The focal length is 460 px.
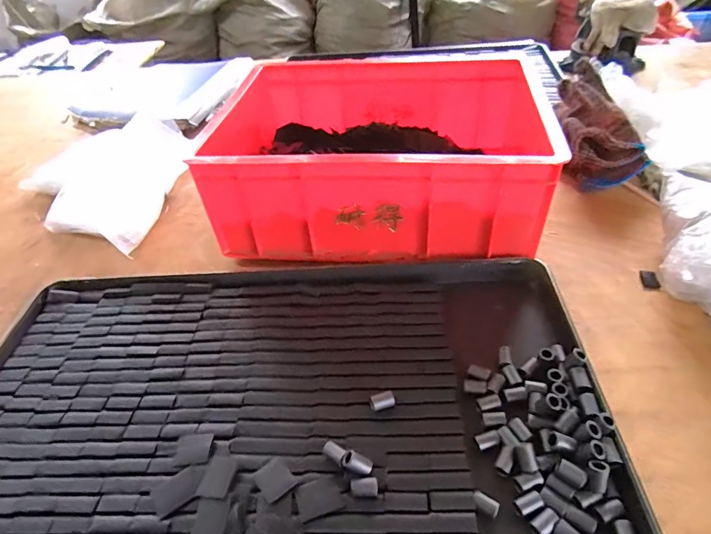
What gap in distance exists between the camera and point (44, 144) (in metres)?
0.887

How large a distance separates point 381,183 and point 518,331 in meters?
0.210

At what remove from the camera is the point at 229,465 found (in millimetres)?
377

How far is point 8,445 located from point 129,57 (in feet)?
4.589

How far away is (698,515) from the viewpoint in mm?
348

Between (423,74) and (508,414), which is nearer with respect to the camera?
(508,414)

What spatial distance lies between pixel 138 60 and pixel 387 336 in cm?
142.4

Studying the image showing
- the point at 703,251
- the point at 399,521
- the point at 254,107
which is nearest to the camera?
the point at 399,521

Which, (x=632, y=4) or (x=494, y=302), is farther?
(x=632, y=4)

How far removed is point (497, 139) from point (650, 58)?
1.975 ft

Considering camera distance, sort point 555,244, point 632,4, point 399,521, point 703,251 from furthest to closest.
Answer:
point 632,4 → point 555,244 → point 703,251 → point 399,521

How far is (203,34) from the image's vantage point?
2.499 meters

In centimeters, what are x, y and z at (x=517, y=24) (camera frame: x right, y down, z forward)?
(76.2, -113.7, 215.0)

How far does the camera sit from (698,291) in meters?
0.476

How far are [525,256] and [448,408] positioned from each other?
0.698 ft

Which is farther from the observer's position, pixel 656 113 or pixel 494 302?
pixel 656 113

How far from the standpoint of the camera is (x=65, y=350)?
1.592 ft

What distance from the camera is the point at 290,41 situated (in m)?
2.226

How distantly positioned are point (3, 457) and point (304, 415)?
267 mm

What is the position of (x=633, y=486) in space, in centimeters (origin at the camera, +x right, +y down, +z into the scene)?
(21.0, 16.5, 34.5)

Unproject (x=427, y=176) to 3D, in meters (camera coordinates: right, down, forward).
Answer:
(0.075, -0.093, 0.471)

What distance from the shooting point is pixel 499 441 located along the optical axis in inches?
15.02

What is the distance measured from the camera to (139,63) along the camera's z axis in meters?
1.455
